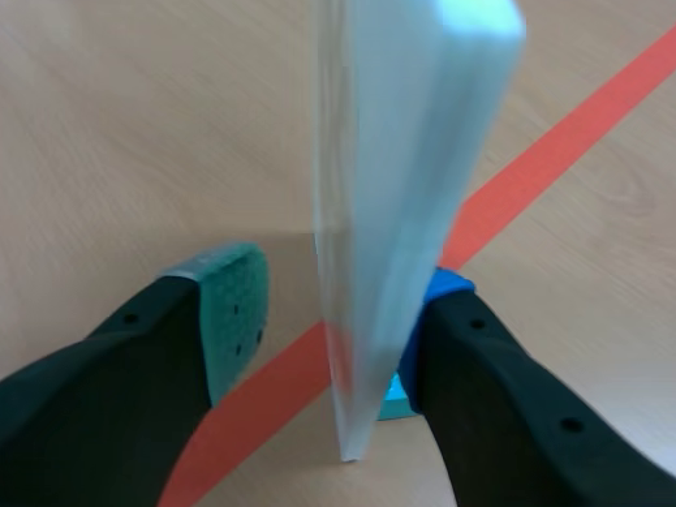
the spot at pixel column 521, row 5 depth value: 29.8 centimetres
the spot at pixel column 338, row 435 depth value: 16.1 centimetres
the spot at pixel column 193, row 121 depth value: 24.5 centimetres
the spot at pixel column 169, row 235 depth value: 20.7 centimetres
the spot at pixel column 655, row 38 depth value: 27.8 centimetres
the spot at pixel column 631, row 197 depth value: 21.3 centimetres
